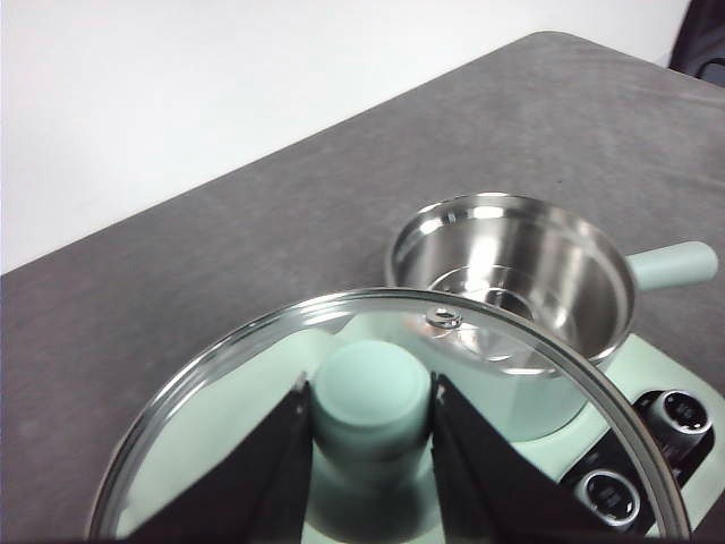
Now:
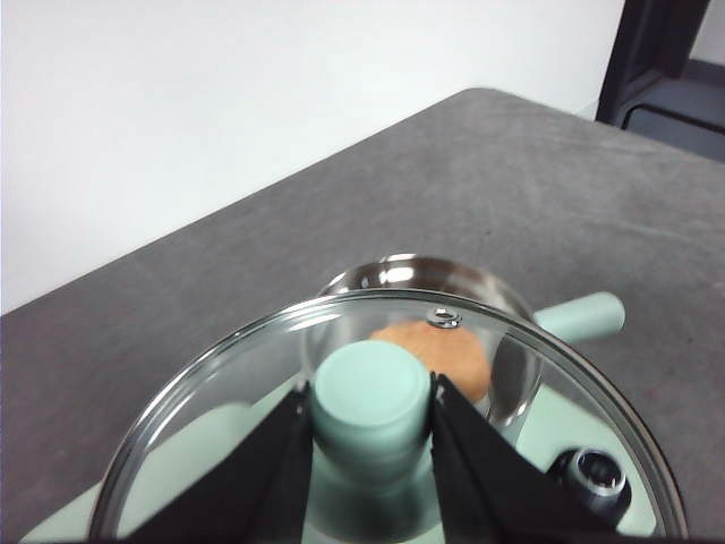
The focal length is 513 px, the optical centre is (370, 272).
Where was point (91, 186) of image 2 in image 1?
[167, 115]
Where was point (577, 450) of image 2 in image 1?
[663, 391]
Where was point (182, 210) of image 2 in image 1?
[251, 145]
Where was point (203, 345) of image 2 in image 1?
[275, 276]
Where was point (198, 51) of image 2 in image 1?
out of view
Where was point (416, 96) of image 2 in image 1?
[485, 38]
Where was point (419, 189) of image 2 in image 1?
[487, 135]
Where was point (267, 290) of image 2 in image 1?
[335, 228]
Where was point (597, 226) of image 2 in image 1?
[675, 179]
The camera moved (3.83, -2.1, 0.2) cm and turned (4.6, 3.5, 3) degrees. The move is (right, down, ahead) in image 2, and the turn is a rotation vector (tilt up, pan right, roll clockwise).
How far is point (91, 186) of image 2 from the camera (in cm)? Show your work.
Same point in image 1: (167, 115)
Lens distortion: small
Without the rotation = (167, 115) rotated by (-4.6, -3.5, -3) degrees = (127, 167)
Shift in x = 127 - 91 = 36 px
Pixels from centre = 127 - 370 = -243 px
Depth = (focal length × move right - pixels from centre × move ahead) / shift = (513 × 3.83 - (-243) × 0.2) / 36 = (1964.79 - (-48.6)) / 36 = 2013.39 / 36 = 55.9 cm
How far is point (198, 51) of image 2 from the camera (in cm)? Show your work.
Same point in image 1: out of view, so can't triangulate
Estimated depth ≈ 57.1 cm
